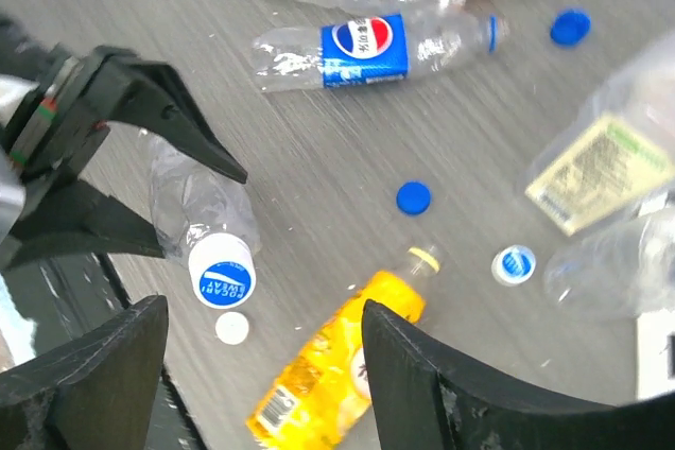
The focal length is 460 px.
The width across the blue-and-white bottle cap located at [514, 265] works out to 0.036 m.
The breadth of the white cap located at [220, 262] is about 0.029 m.
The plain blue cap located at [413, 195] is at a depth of 0.417 m.
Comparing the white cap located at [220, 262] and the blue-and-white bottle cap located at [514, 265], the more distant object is the blue-and-white bottle cap.
